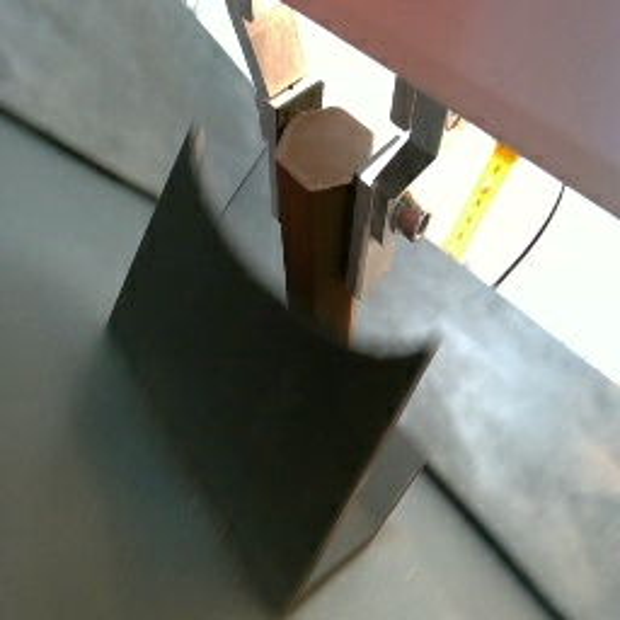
- the surface at (243, 192) camera distance: 50.5 centimeters
- the fixture at (255, 425) camera distance: 12.3 centimeters
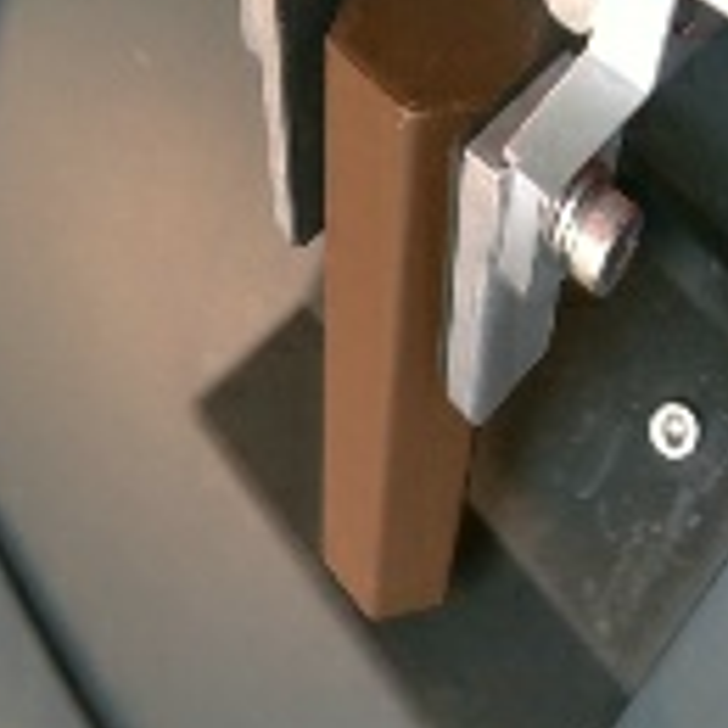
- the fixture at (663, 512) camera distance: 20.1 centimeters
- the surface at (686, 120) camera distance: 20.2 centimeters
